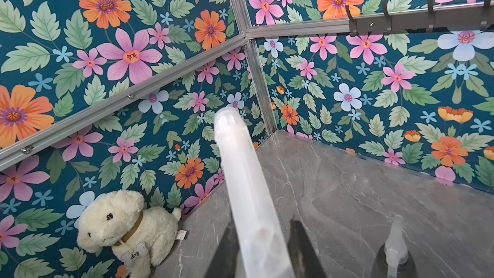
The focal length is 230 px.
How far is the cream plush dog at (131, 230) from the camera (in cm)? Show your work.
Actual size ≈ 22.1 cm
Edge pixels: (94, 200), (164, 257)
Size in pixels = sqrt((164 - 94)^2 + (257 - 200)^2) = 90 px
Depth = focal length * actual size / size in pixels = 230 * 22.1 / 90 = 56.5 cm
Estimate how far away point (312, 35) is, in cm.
65.5
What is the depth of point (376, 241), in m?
0.49
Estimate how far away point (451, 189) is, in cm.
54.8
